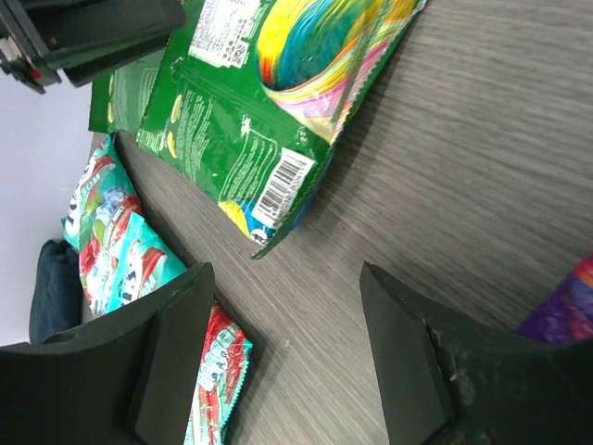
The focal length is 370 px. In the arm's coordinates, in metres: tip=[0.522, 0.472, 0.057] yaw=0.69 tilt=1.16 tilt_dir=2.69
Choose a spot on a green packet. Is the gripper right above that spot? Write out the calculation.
Green packet: pixel (262, 81)
Where the gripper would land: (335, 269)
Offset right in the picture ~ -0.014 m
Offset up in the picture ~ 0.087 m
Picture right, in the arm's axes = (cos(yaw), sin(yaw)) = (cos(0.69), sin(0.69)) = (0.771, 0.637)
Picture up, in the arm's axes = (-sin(yaw), cos(yaw)) = (-0.637, 0.771)
Move = offset right * picture right + offset up * picture up = -0.014 * (0.771, 0.637) + 0.087 * (-0.637, 0.771) = (-0.066, 0.058) m
Goal = tip + move = (0.522, 0.472) + (-0.066, 0.058) = (0.456, 0.530) m
Distance to move = sqrt((-0.066)**2 + 0.058**2) = 0.088 m
Lined up (within 0.02 m)? 0.088 >= 0.02, so no
